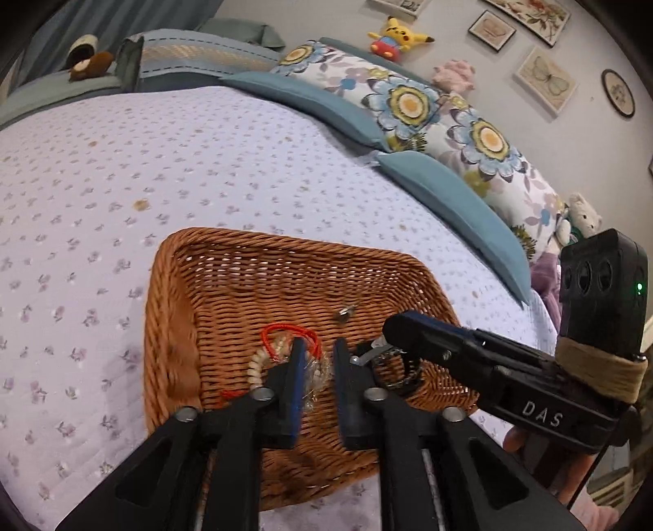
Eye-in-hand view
**Quick check: how far is the lilac flowered quilt at (x=163, y=155) from the brown wicker basket at (x=229, y=286) (mm)?**
281 millimetres

**Check whether the distance from the camera to the point at (x=143, y=284) is below 260 millimetres.**
yes

**Which of the lilac flowered quilt at (x=163, y=155) and the point at (x=345, y=313) is the camera farther from?**
the lilac flowered quilt

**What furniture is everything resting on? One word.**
Bed

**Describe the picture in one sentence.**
A black gripper reaches over a woven basket holding a few bracelet-like items on a flower-patterned bedspread, with pillows, soft toys and framed pictures behind.

**Is it more than 500 millimetres from the camera to the brown wicker basket at (x=229, y=286)?**
no

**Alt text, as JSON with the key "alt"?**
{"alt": "Black gripper jaws over a wicker basket of small jewellery-like items on a bed with a floral cover"}

